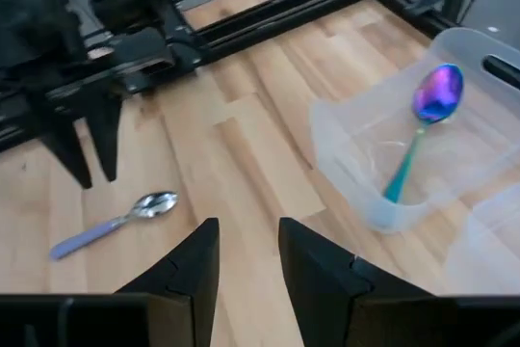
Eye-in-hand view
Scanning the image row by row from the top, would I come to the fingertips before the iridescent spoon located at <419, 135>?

no

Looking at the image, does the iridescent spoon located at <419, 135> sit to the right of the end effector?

yes

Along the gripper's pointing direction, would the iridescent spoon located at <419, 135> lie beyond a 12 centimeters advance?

yes

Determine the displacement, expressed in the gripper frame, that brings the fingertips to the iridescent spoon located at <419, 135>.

right 20.9 centimeters, down 2.5 centimeters and forward 24.9 centimeters

